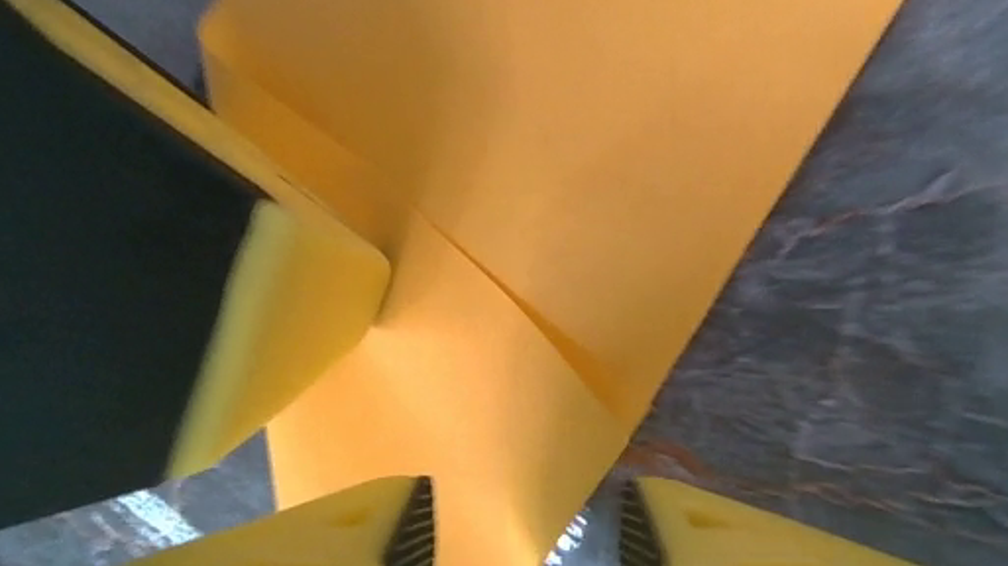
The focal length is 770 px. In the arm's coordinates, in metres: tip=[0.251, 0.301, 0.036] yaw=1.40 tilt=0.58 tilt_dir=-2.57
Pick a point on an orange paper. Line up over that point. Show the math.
Orange paper: at (551, 6)
Where the gripper would land: (580, 463)
Gap right in the picture ≈ -0.005 m
Gap up in the picture ≈ 0.064 m
Picture right, in the arm's axes = (cos(yaw), sin(yaw)) = (cos(1.40), sin(1.40)) = (0.170, 0.985)
Picture up, in the arm's axes = (-sin(yaw), cos(yaw)) = (-0.985, 0.170)
Move = gap right × picture right + gap up × picture up = -0.005 × (0.170, 0.985) + 0.064 × (-0.985, 0.170) = (-0.064, 0.006) m
Goal = tip + move = (0.251, 0.301) + (-0.064, 0.006) = (0.187, 0.307) m
Distance to move = √((-0.064)² + 0.006²) = 0.064 m
Lined up before moving (within 0.02 m)? 0.064 ≥ 0.02, so no
